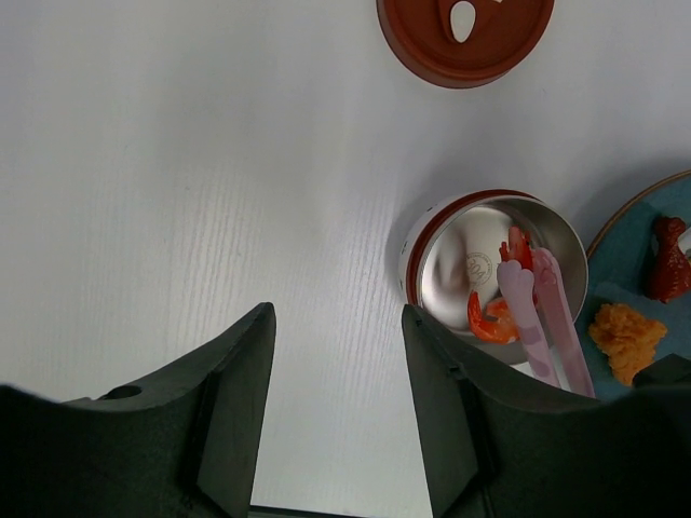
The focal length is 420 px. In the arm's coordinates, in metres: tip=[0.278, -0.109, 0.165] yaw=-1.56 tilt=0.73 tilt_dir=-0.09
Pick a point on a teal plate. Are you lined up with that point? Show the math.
Teal plate: pixel (620, 254)
Spot straight below the gripper: (324, 259)
Offset right in the image ≈ 0.214 m
Offset up in the image ≈ 0.007 m
Image right, in the arm's axes = (cos(yaw), sin(yaw)) = (cos(-1.56), sin(-1.56)) = (0.011, -1.000)
Image up, in the arm's axes = (-sin(yaw), cos(yaw)) = (1.000, 0.011)
Move = offset right × image right + offset up × image up = 0.214 × (0.011, -1.000) + 0.007 × (1.000, 0.011) = (0.009, -0.214) m
Target = tip + move = (0.278, -0.109) + (0.009, -0.214) = (0.287, -0.323) m
Distance to move = √(0.009² + (-0.214)²) = 0.214 m
Lined up (within 0.02 m)? 0.214 ≥ 0.02, so no
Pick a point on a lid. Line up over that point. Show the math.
Lid: pixel (500, 31)
Spot straight below the gripper: (324, 259)
Offset right in the image ≈ 0.113 m
Offset up in the image ≈ 0.153 m
Image right, in the arm's axes = (cos(yaw), sin(yaw)) = (cos(-1.56), sin(-1.56)) = (0.011, -1.000)
Image up, in the arm's axes = (-sin(yaw), cos(yaw)) = (1.000, 0.011)
Move = offset right × image right + offset up × image up = 0.113 × (0.011, -1.000) + 0.153 × (1.000, 0.011) = (0.154, -0.111) m
Target = tip + move = (0.278, -0.109) + (0.154, -0.111) = (0.432, -0.220) m
Distance to move = √(0.154² + (-0.111)²) = 0.190 m
Already lined up (within 0.02 m)? 0.190 ≥ 0.02, so no
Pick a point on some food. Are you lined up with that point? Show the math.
Food: pixel (624, 335)
Spot straight below the gripper: (324, 259)
Offset right in the image ≈ 0.204 m
Offset up in the image ≈ -0.046 m
Image right, in the arm's axes = (cos(yaw), sin(yaw)) = (cos(-1.56), sin(-1.56)) = (0.011, -1.000)
Image up, in the arm's axes = (-sin(yaw), cos(yaw)) = (1.000, 0.011)
Move = offset right × image right + offset up × image up = 0.204 × (0.011, -1.000) + (-0.046) × (1.000, 0.011) = (-0.044, -0.205) m
Target = tip + move = (0.278, -0.109) + (-0.044, -0.205) = (0.234, -0.314) m
Distance to move = √((-0.044)² + (-0.205)²) = 0.210 m
Lined up (within 0.02 m)? 0.210 ≥ 0.02, so no
